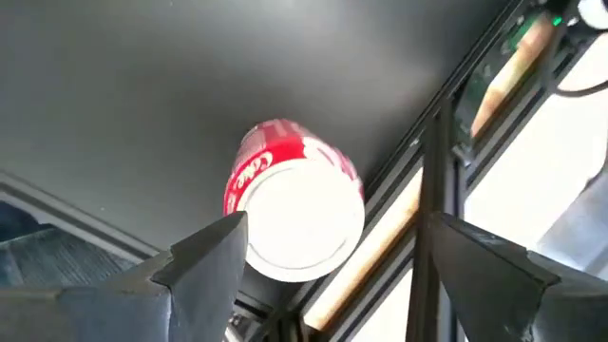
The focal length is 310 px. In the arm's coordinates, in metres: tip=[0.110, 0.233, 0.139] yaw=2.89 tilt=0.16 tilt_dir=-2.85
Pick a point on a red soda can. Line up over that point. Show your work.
Red soda can: at (299, 214)
Going straight down, the gripper lands at: (326, 203)
Error right in the image ≈ -0.011 m
Error up in the image ≈ -0.005 m
Image right, in the arm's axes = (cos(yaw), sin(yaw)) = (cos(2.89), sin(2.89)) = (-0.969, 0.249)
Image up, in the arm's axes = (-sin(yaw), cos(yaw)) = (-0.249, -0.969)
Move = error right · image right + error up · image up = -0.011 · (-0.969, 0.249) + (-0.005) · (-0.249, -0.969) = (0.012, 0.002) m
New position = tip + move = (0.110, 0.233) + (0.012, 0.002) = (0.122, 0.235) m
Length of the move = √(0.012² + 0.002²) = 0.012 m
Lined up before moving (within 0.02 m)? 0.012 < 0.02, so yes
